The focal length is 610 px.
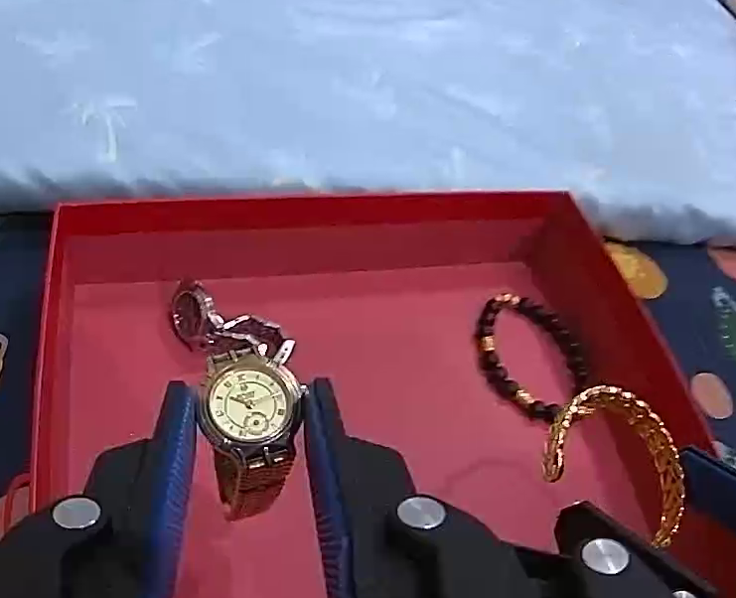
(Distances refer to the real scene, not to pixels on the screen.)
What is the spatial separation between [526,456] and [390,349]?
0.076 m

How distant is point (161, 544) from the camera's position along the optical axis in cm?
7.4

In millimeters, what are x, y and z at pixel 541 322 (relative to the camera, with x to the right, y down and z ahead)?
(87, 13, 295)

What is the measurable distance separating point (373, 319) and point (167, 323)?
0.297ft

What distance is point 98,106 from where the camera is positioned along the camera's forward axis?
0.875 ft

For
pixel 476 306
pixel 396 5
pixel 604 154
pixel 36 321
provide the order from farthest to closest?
pixel 396 5
pixel 604 154
pixel 476 306
pixel 36 321

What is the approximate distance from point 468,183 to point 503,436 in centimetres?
12.4

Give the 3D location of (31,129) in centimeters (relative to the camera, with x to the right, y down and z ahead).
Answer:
(-15.6, -7.9, 24.7)

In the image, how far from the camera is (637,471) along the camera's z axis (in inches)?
9.75

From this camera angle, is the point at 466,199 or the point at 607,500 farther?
the point at 466,199

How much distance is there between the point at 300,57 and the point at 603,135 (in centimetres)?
20.0

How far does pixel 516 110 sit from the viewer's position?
14.00 inches

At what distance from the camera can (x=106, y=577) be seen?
2.62 inches

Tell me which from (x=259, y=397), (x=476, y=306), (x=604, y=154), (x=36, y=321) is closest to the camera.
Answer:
(x=259, y=397)

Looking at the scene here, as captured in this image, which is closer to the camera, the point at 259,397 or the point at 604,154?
the point at 259,397

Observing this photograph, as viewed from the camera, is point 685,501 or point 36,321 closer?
point 685,501

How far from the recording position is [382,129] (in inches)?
12.21

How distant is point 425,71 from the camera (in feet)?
1.179

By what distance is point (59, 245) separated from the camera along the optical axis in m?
0.207

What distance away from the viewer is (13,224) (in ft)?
0.848

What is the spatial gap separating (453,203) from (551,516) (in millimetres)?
142

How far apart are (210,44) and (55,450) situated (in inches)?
9.76

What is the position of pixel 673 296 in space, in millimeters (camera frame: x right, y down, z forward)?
(186, 3, 337)
